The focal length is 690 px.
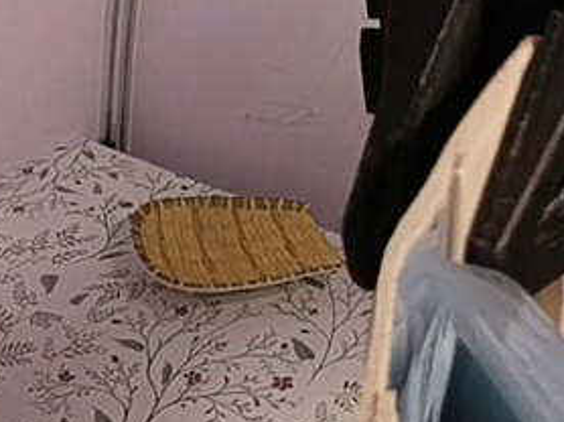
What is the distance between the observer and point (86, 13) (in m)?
0.856

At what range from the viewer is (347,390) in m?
0.583

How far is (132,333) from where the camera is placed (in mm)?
608

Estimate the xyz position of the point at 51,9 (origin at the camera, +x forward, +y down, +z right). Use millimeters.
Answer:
(795, -238, -288)

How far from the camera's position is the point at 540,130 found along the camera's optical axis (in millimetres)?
111

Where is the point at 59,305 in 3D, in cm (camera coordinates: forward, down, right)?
(62.5, 9.0, -20.8)

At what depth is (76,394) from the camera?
53.2 centimetres

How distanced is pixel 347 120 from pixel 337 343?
0.981ft

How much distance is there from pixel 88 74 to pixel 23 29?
0.151 m

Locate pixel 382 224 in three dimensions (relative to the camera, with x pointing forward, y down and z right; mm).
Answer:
(117, 2, 17)

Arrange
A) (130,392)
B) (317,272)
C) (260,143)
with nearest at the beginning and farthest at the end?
(130,392)
(317,272)
(260,143)

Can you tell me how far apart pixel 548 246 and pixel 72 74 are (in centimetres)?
84.7

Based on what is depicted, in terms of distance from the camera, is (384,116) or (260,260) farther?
(260,260)

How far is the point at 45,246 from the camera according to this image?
70.1 centimetres

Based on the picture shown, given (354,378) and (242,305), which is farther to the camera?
(242,305)

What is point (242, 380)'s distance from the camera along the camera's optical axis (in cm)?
57.5

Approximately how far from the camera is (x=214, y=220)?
76.2 cm

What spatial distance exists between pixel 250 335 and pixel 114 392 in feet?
0.469

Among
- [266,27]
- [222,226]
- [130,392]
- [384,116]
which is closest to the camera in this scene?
[384,116]

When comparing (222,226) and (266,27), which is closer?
(222,226)

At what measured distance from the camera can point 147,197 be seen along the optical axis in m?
0.825

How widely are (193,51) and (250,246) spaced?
295mm

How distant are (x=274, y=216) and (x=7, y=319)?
0.317 m
